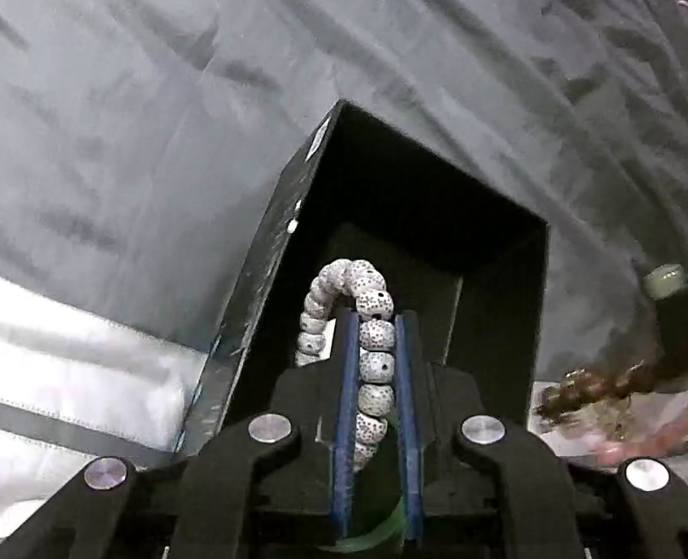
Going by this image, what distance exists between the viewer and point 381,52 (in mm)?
282

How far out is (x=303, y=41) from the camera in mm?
263

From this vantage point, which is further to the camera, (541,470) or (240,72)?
(240,72)

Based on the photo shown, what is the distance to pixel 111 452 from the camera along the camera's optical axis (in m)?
0.17

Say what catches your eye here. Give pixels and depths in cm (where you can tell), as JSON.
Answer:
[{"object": "white speckled bead bracelet", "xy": [372, 363]}, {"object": "open black box", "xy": [435, 185], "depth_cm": 22.9}, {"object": "green bangle", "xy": [376, 533]}]

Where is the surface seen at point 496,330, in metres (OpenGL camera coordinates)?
(0.071, -0.025, -0.241)

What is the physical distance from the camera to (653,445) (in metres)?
0.12

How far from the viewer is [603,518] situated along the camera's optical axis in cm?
6.5

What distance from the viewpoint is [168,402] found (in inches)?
7.58

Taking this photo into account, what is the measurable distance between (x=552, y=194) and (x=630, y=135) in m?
0.12

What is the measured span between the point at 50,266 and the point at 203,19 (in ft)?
0.47

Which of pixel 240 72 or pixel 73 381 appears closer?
pixel 73 381

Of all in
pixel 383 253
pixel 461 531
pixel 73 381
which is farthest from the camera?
pixel 383 253

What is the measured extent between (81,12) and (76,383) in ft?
0.52

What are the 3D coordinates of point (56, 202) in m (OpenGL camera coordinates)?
(-0.107, 0.025, -0.173)

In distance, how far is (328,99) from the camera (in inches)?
10.50

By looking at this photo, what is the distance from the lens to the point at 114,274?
0.598 feet

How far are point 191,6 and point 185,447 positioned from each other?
20.0 cm
